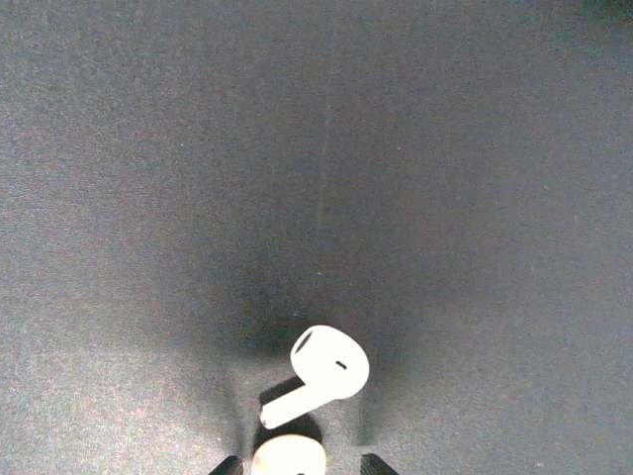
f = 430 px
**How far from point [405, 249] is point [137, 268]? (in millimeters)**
65 mm.

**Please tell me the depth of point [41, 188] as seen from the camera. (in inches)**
3.7 in.

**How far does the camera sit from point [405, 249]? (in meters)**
0.109 m.

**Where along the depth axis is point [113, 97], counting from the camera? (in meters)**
0.092 m.

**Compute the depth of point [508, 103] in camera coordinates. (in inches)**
4.1 in.

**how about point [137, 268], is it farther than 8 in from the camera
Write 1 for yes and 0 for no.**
0

